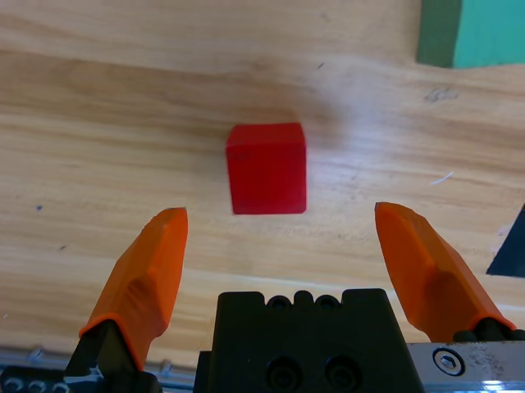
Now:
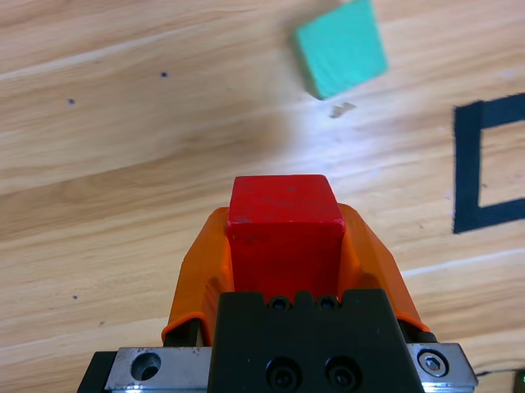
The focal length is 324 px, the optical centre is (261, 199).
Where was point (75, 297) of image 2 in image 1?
[39, 208]
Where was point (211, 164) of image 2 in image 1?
[265, 103]
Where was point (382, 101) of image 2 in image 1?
[489, 101]
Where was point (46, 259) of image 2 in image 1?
[18, 150]
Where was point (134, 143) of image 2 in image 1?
[182, 43]
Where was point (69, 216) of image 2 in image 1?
[66, 106]
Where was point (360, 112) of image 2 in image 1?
[459, 105]
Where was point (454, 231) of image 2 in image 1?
[490, 272]
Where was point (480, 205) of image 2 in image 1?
out of view
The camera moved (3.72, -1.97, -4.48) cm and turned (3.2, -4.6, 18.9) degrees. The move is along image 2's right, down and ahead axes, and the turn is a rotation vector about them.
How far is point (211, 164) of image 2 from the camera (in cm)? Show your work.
In image 1: (265, 103)
Lens distortion: small
With the camera's turn undone = (265, 103) rotated by (-3.2, 4.6, -18.9) degrees = (262, 122)
Shift in x = 262 − 211 = 51 px
Pixels from centre = 262 − 261 = 1 px
Depth = (focal length × move right − pixels from centre × move ahead) / shift = (324 × 3.72 − 1 × (-4.48)) / 51 = (1205.28 − (-4.48)) / 51 = 1209.76 / 51 = 23.7 cm
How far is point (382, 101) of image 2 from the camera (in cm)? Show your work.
In image 1: (489, 101)
Lens distortion: small
With the camera's turn undone = (489, 101) rotated by (-3.2, 4.6, -18.9) degrees = (480, 40)
Shift in x = 480 − 382 = 98 px
Pixels from centre = 480 − 261 = 219 px
Depth = (focal length × move right − pixels from centre × move ahead) / shift = (324 × 3.72 − 219 × (-4.48)) / 98 = (1205.28 − (-981.12)) / 98 = 2186.4 / 98 = 22.3 cm
